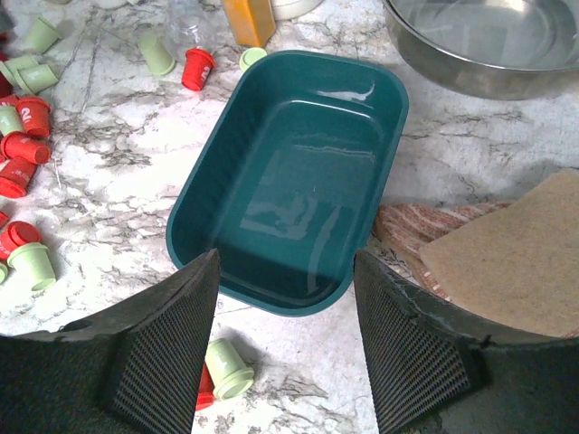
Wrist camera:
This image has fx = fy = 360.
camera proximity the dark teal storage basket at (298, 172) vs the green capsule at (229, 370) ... green capsule
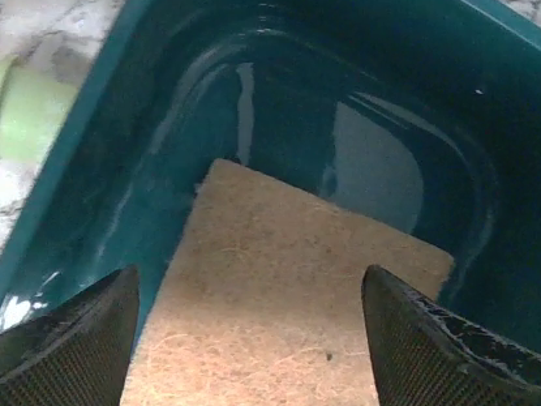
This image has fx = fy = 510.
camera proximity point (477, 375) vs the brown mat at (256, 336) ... point (477, 375)
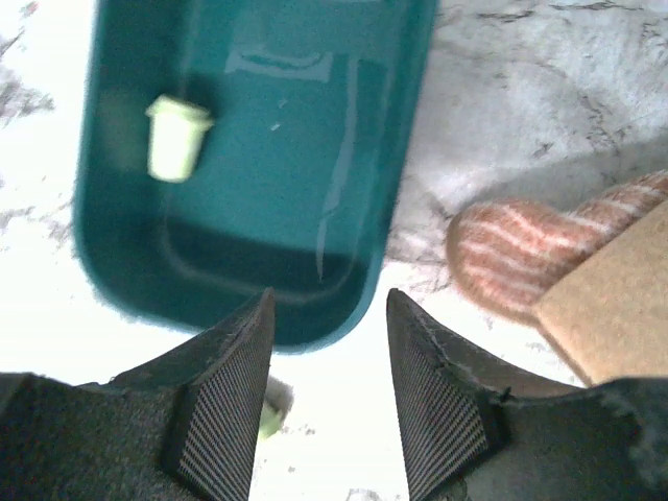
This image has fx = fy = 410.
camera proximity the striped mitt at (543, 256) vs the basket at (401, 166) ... basket
